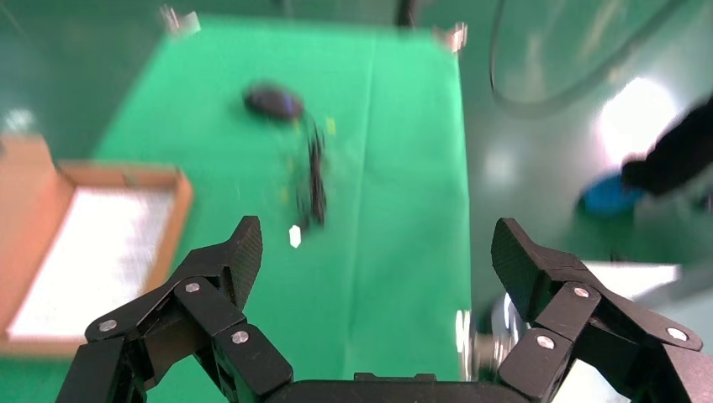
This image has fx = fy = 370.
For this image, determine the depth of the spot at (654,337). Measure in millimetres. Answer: About 90mm.
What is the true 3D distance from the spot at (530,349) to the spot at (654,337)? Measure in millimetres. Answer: Around 35mm, point to point.
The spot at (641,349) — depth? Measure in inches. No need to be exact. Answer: The camera is 4in from the spot at (641,349).
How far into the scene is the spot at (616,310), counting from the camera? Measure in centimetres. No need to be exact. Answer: About 10cm.
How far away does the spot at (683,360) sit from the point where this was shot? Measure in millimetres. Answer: Roughly 83mm from the viewpoint.
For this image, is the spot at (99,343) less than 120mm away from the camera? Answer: yes
